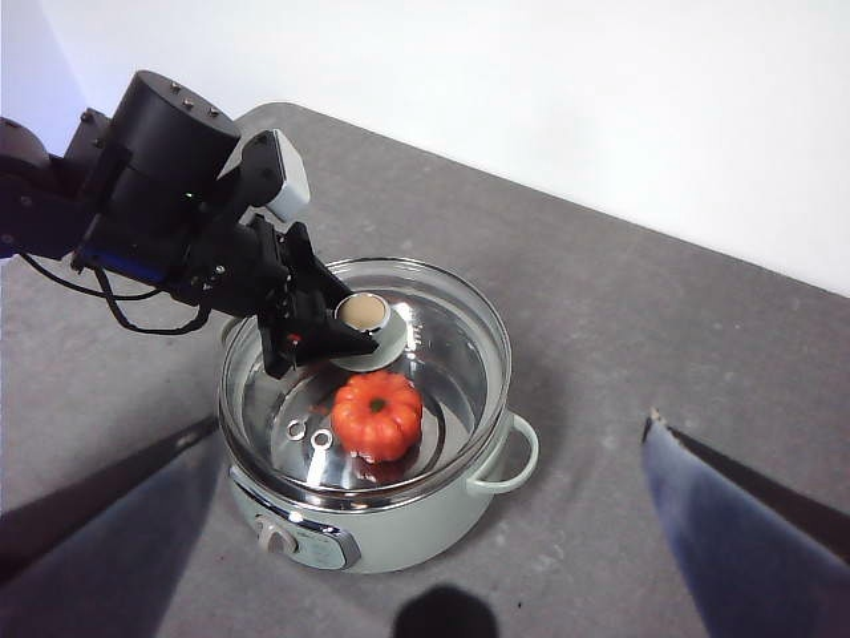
Question: What's the sideways correction so the jaws line up with the pot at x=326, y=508, in centimetres?
Answer: left 7.6

Question: How far do you have to raise or lower the gripper, in its own frame, to point straight at the pot, in centimetres?
Answer: down 20.5

Question: Does reaching the orange pumpkin mean moving the hand left or right?
Answer: left

Question: how much further forward from the gripper tips to the orange pumpkin
I need it in centimetres. Just the number.
Answer: 33.0

Question: How much reach is still needed along the approach axis to get level with the pot, in centimetres? Just the number.
Answer: 22.9

